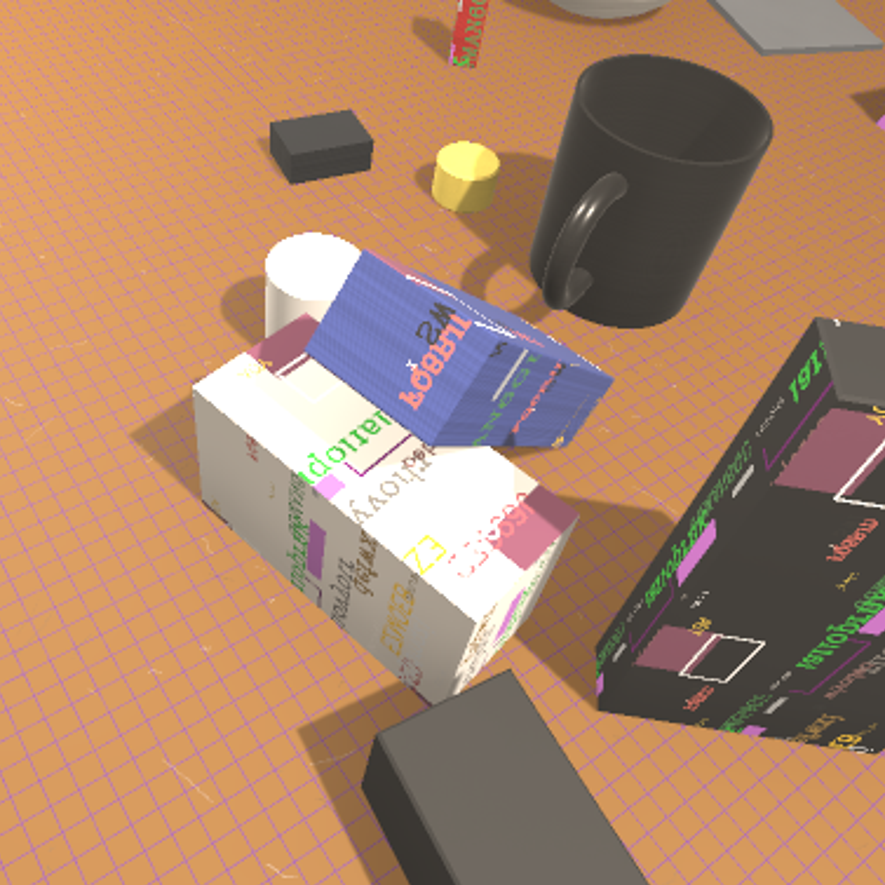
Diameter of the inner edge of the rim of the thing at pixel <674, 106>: 3.0 inches
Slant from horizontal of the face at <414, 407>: 49°
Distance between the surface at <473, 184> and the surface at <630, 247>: 3.7 inches
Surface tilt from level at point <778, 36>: 1°
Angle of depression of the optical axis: 50°
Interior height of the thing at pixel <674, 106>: 3.3 inches
